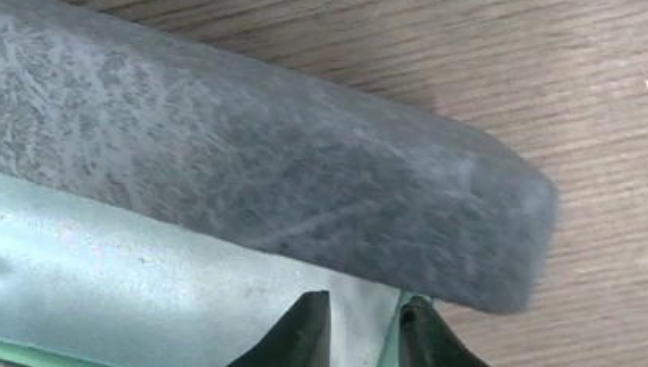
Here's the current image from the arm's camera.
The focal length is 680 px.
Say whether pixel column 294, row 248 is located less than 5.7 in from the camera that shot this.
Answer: yes
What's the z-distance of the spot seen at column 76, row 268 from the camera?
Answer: 6 in
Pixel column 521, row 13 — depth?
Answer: 6 in
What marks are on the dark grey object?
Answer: It has pale, streaky smudges and flecks across its surface.
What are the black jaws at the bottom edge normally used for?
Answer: Gripping and holding objects
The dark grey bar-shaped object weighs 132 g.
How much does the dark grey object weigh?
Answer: The dark grey object weighs 132 g.
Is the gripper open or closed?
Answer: Open, with a gap between the fingers
